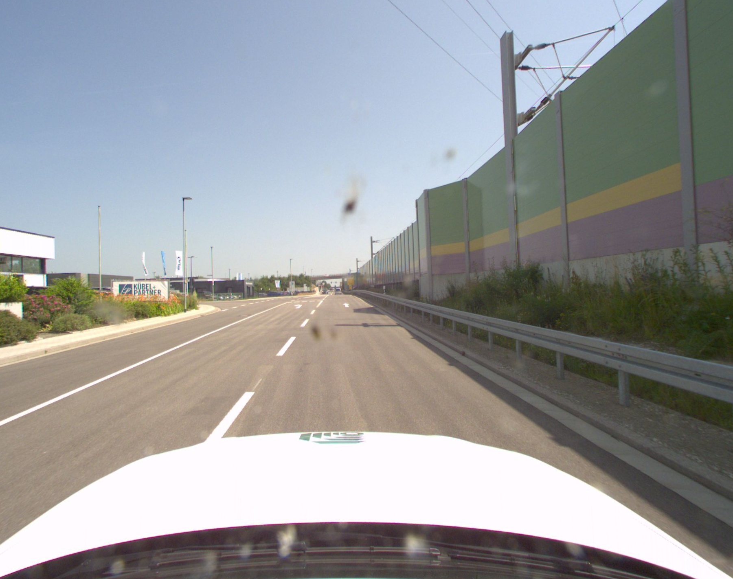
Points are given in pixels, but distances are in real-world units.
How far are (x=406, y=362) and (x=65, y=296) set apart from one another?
15.7 meters

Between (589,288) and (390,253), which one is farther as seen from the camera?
(390,253)

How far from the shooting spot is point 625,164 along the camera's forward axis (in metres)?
9.11

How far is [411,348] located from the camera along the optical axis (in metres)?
9.74

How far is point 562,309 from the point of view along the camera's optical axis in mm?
9769

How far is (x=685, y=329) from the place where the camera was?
6573 mm

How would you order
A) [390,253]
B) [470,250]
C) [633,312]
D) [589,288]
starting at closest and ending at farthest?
1. [633,312]
2. [589,288]
3. [470,250]
4. [390,253]

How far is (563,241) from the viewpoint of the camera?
11.4 m

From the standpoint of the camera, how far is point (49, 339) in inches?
490

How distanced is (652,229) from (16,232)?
4223 centimetres

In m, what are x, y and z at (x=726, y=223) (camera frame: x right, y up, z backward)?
(5.49, 1.02, -6.71)

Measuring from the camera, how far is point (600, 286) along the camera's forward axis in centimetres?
990

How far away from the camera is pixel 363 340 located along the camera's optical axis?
11010 millimetres

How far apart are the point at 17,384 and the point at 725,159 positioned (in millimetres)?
12786

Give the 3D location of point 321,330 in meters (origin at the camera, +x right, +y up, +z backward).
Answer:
(-1.59, -1.37, -13.33)

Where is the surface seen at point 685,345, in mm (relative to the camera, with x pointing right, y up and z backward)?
(4389, -763, -6023)

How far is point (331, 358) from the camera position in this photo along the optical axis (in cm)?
829

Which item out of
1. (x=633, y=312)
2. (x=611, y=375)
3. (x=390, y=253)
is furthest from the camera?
(x=390, y=253)

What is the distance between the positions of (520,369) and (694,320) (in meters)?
2.54

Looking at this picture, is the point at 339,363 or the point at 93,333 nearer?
the point at 339,363

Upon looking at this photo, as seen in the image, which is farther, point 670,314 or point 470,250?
point 470,250

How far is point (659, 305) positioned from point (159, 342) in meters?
12.7

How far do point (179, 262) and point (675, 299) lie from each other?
60.3 meters
